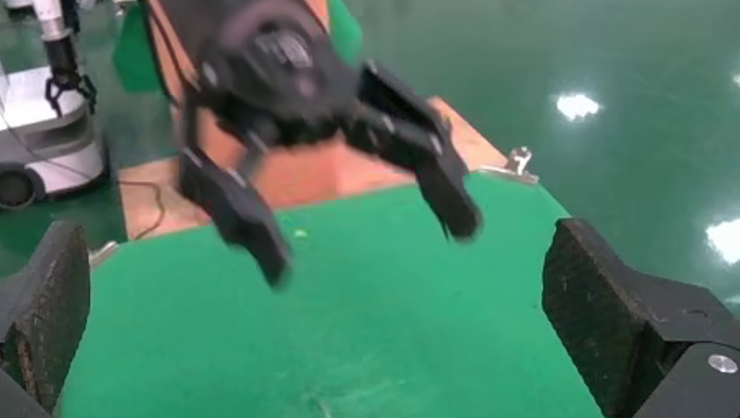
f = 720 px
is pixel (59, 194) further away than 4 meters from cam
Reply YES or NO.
NO
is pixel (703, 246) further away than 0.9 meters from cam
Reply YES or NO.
YES
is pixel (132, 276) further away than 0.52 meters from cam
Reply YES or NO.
YES
